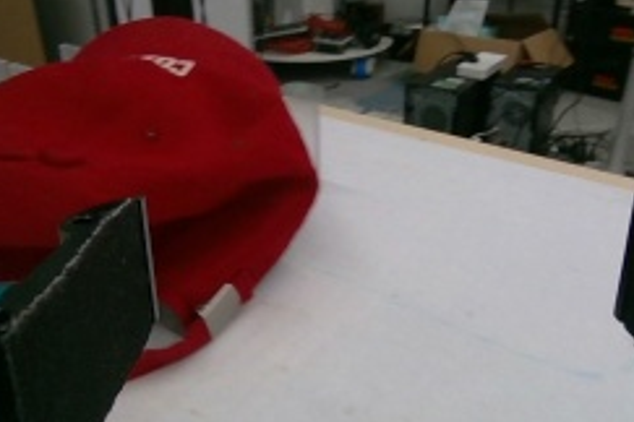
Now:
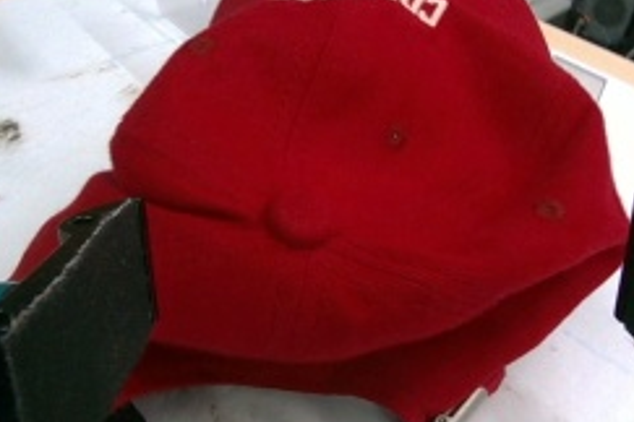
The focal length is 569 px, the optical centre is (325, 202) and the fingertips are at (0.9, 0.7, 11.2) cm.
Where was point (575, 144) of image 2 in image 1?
[261, 118]
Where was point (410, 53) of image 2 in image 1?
[160, 87]
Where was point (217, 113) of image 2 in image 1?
[10, 114]
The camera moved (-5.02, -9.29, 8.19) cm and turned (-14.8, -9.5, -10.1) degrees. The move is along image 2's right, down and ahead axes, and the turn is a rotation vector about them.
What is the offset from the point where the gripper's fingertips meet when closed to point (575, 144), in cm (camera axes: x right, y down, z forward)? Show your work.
Same point in image 1: (261, 118)
Lens distortion: small
Corrected for the turn = (261, 118) rotated by (14.8, 9.5, 10.1) degrees = (385, -43)
Shift in x = 385 - 575 = -190 px
Pixels from centre = 385 - 325 = 60 px
Depth = (focal length * move right - pixels from centre * move ahead) / shift = (569 * (-5.02) - 60 * 8.19) / (-190) = (-2856.38 - 491.4) / (-190) = -3347.78 / (-190) = 17.6 cm
Right of the camera = (x - centre x) * depth / focal length = (575 - 325) * 17.6 / 569 = 7.7 cm
Down from the camera = (y - centre y) * depth / focal length = (144 - 202) * 17.6 / 569 = -1.8 cm
Offset = (right, down, depth) - fingertips = (7.7, -1.8, 17.6) - (0.9, 0.7, 11.2) = (6.8, -2.5, 6.4) cm
Between the fingers? no
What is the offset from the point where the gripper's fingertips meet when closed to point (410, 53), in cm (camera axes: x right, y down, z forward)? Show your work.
Same point in image 1: (160, 87)
Lens distortion: small
Corrected for the turn = (160, 87) rotated by (14.8, 9.5, 10.1) degrees = (285, -93)
Shift in y = -93 - 53 = -146 px
Pixels from centre = -93 - 202 = -295 px
Depth = (focal length * move down - pixels from centre * move ahead) / shift = (569 * (-9.29) - (-295) * 8.19) / (-146) = (-5286.01 - (-2416.05)) / (-146) = -2869.96 / (-146) = 19.7 cm
Right of the camera = (x - centre x) * depth / focal length = (410 - 325) * 19.7 / 569 = 2.9 cm
Down from the camera = (y - centre y) * depth / focal length = (53 - 202) * 19.7 / 569 = -5.2 cm
Offset = (right, down, depth) - fingertips = (2.9, -5.2, 19.7) - (0.9, 0.7, 11.2) = (2.0, -5.9, 8.5) cm
Between the fingers? no
